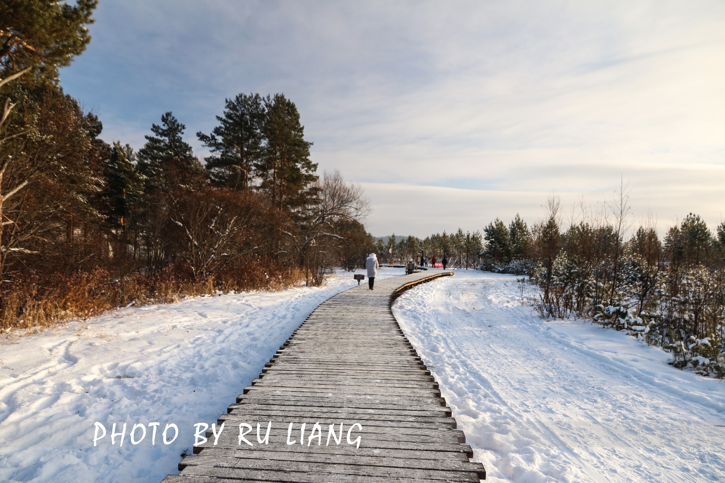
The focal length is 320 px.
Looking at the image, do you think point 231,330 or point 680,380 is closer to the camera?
point 680,380

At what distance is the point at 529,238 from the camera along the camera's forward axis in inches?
1313

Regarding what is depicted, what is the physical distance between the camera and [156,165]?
24734 millimetres

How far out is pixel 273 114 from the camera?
20.8m

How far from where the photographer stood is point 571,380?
18.6 ft

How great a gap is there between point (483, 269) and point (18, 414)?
36743 mm

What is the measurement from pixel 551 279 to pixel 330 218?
540 inches

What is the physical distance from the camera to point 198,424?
12.7 feet

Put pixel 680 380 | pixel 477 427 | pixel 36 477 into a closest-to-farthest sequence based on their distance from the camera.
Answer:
pixel 36 477, pixel 477 427, pixel 680 380

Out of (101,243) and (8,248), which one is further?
(101,243)

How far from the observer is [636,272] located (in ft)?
41.0

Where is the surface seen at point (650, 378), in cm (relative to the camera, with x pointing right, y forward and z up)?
(492, 547, -235)

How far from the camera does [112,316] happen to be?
796 cm

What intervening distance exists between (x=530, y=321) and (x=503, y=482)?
26.4ft

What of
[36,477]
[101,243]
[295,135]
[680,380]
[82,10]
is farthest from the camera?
[295,135]

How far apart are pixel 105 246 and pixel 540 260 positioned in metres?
23.2

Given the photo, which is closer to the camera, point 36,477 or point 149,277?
point 36,477

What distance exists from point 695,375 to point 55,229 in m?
15.5

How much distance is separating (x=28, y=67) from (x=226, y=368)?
7.25m

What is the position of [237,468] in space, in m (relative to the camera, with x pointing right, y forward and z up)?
(-0.99, 2.53, -1.79)

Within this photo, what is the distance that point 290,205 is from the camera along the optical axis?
22.4 m

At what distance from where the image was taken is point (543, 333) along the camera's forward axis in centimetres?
866

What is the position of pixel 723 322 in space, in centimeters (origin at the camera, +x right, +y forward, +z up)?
(745, 660, -167)
